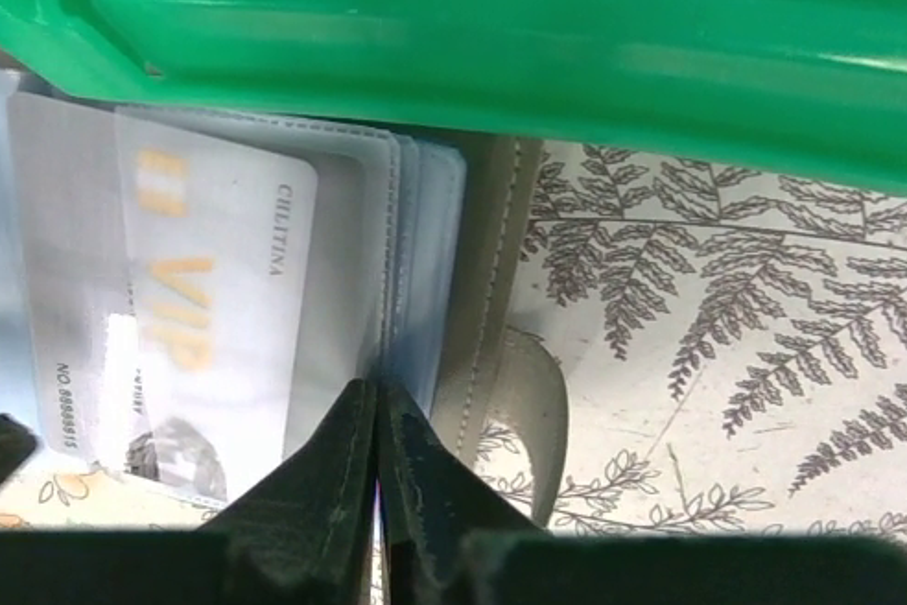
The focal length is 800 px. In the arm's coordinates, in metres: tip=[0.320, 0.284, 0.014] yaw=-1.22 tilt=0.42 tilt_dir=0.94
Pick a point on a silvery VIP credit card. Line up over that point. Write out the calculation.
Silvery VIP credit card: pixel (164, 209)
Going straight down, the gripper lands at: (378, 396)
Offset right in the picture ≈ -0.036 m
Offset up in the picture ≈ 0.036 m
Picture right, in the arm's axes = (cos(yaw), sin(yaw)) = (cos(-1.22), sin(-1.22)) = (0.344, -0.939)
Picture up, in the arm's axes = (-sin(yaw), cos(yaw)) = (0.939, 0.344)
Move = offset right × picture right + offset up × picture up = -0.036 × (0.344, -0.939) + 0.036 × (0.939, 0.344) = (0.021, 0.046) m
New position = tip + move = (0.320, 0.284) + (0.021, 0.046) = (0.341, 0.330) m
Length of the move = √(0.021² + 0.046²) = 0.051 m
Lined up to begin with (within 0.02 m)? 0.051 ≥ 0.02, so no
